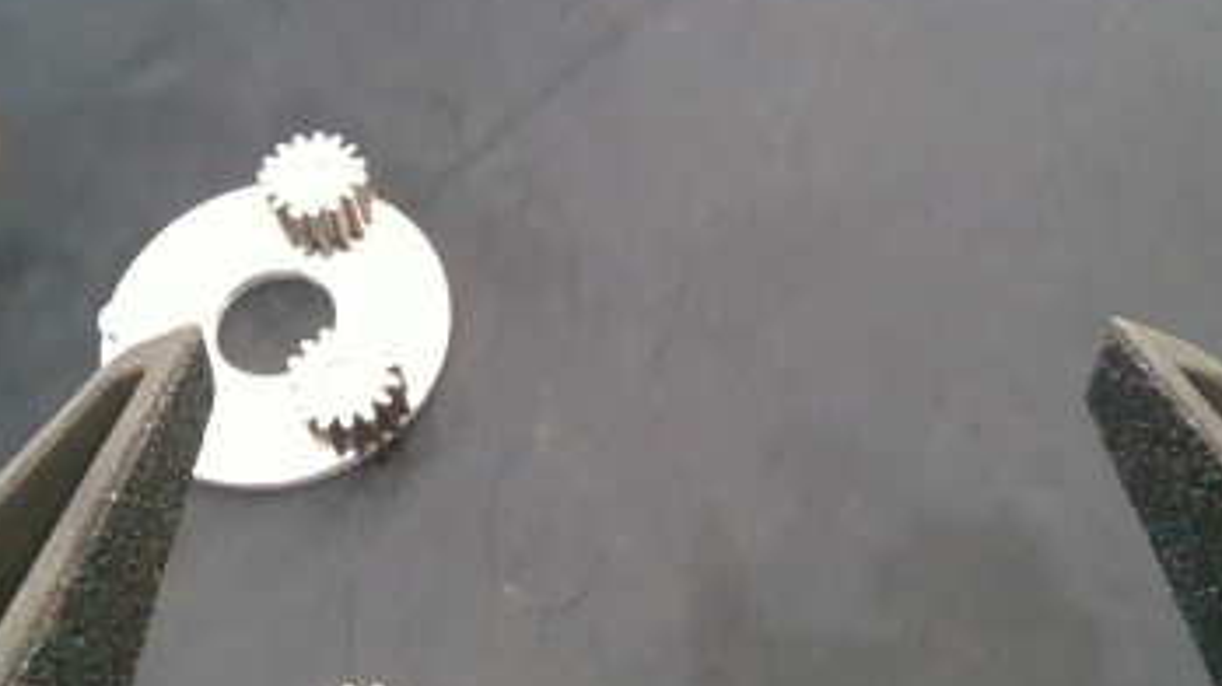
**Question:** depth from camera for the small silver short-toothed smaller gear at x=316, y=169
Reply in plain English.
**Answer:** The camera sees the small silver short-toothed smaller gear at x=316, y=169 at a depth of 18 inches.

**Question:** is the small silver short-toothed smaller gear at x=316, y=169 thinner than 4 inches across
Answer yes or no.
**Answer:** yes

